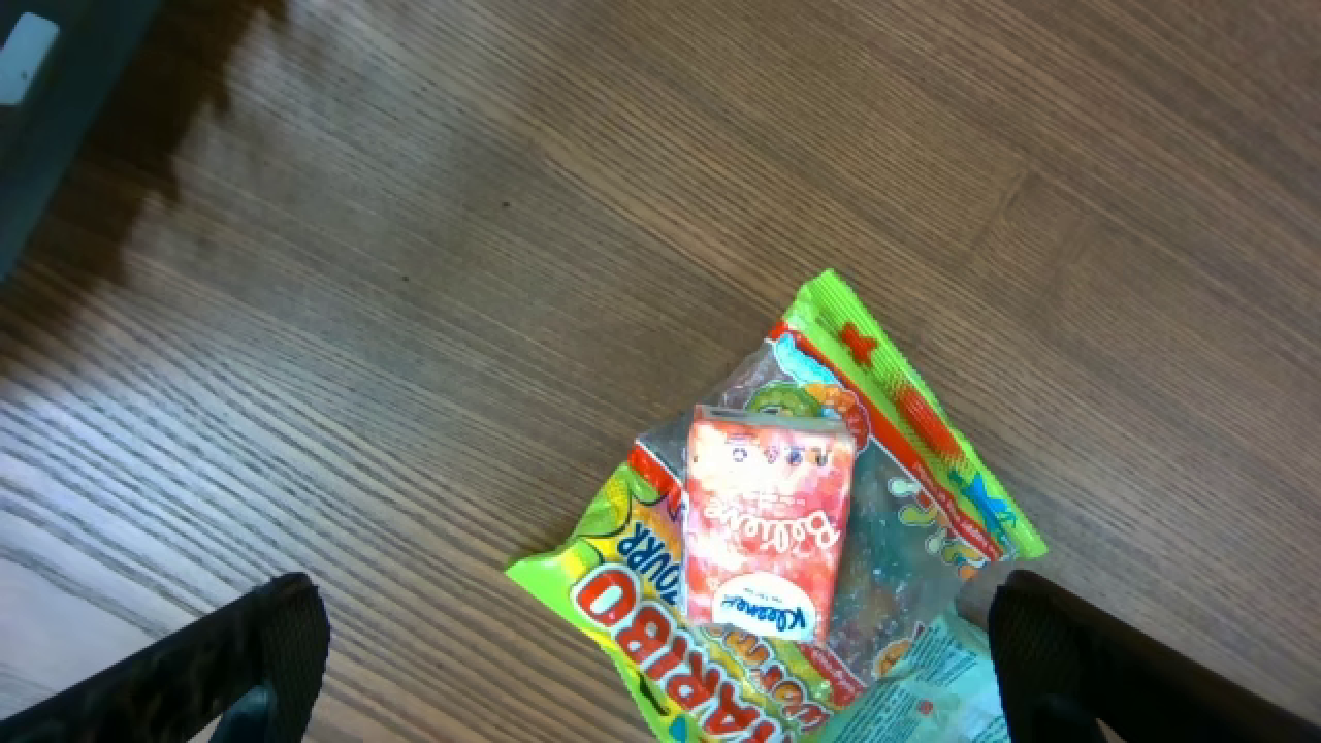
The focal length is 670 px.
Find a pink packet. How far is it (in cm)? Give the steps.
Pixel: (768, 461)
Edge pixels: (749, 630), (775, 415)
Span in pixels = √((775 − 749)² + (630 − 415)²) = 217 px
Physical span ≈ 7.2 cm
Depth = focal length × physical span ÷ span in pixels = 670 × 7.2 ÷ 217 = 22.2 cm
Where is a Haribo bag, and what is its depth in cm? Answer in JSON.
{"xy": [727, 684], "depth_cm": 24.9}
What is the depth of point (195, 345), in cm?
24.4
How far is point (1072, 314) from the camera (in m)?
0.27
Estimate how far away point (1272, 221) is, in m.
0.27
